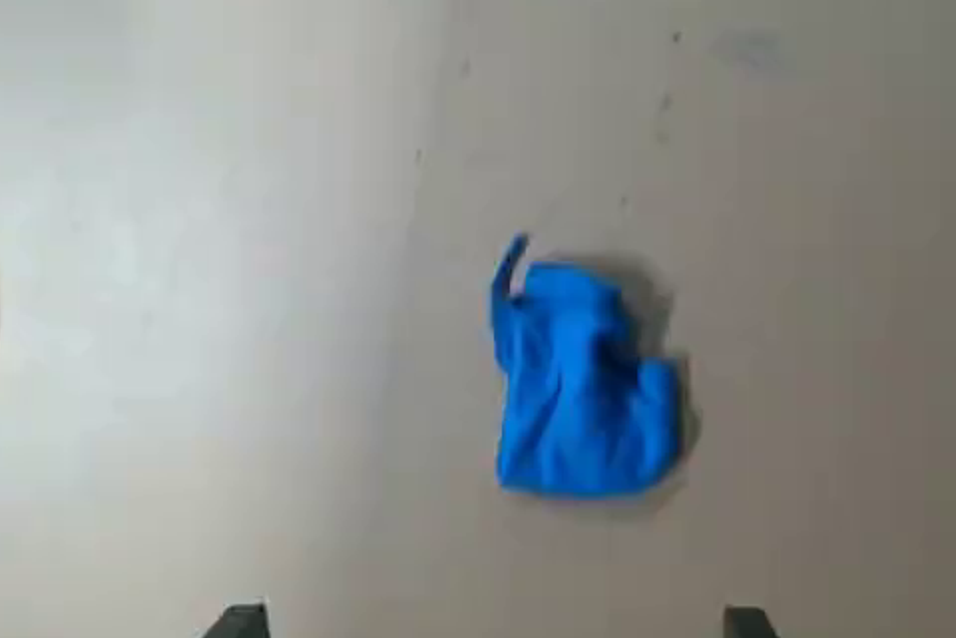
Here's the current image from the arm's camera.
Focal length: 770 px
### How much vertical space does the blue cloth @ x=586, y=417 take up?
1.4 inches

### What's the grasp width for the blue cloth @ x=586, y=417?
3.9 inches

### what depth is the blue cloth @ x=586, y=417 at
18.5 inches

